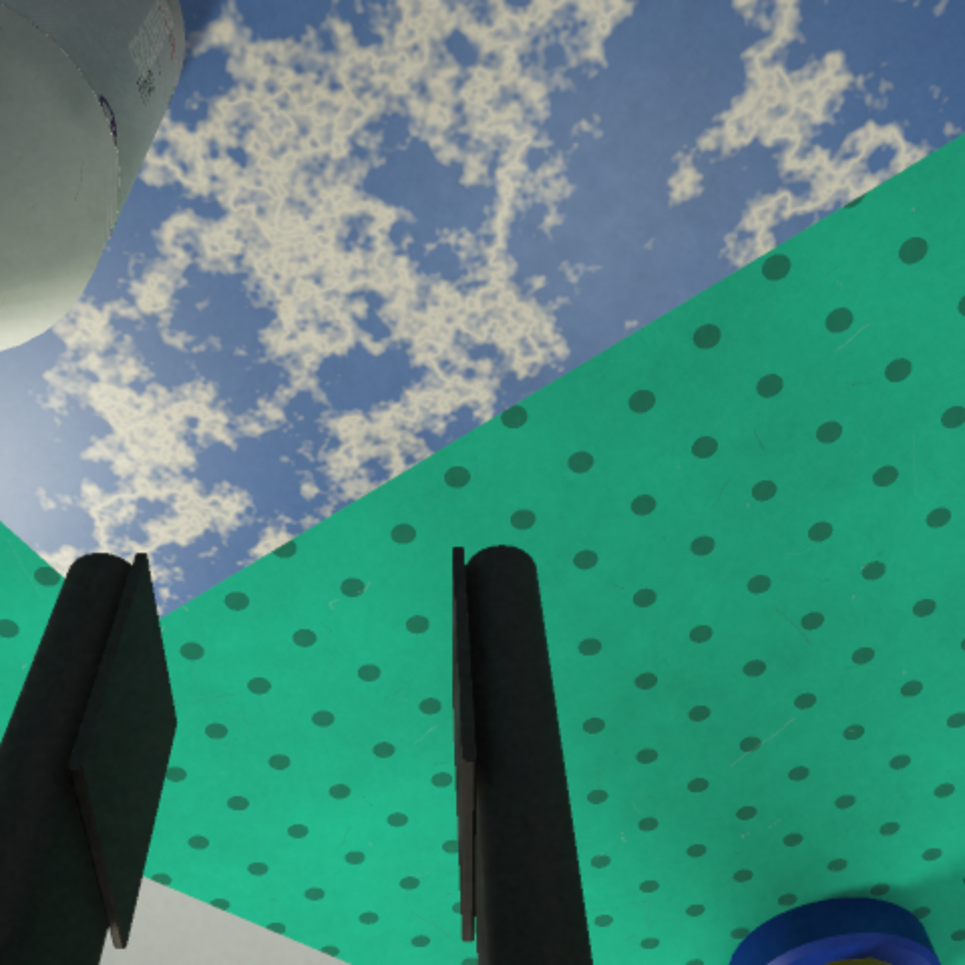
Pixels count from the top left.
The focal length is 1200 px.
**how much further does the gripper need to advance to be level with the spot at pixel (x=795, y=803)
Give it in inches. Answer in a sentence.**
Along the gripper's pointing direction, the spot at pixel (x=795, y=803) lies ahead of the fingertips by 9.8 inches.

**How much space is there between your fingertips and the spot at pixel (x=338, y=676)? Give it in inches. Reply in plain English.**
Distance from the fingertips to the spot at pixel (x=338, y=676): 13.1 inches.

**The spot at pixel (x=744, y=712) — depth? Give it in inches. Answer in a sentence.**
The camera sees the spot at pixel (x=744, y=712) at a depth of 17.6 inches.

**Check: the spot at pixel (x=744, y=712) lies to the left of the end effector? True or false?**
False

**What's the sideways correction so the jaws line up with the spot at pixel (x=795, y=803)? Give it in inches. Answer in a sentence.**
The sideways correction needed to align the end effector with the spot at pixel (x=795, y=803) is 6.2 inches to the right.

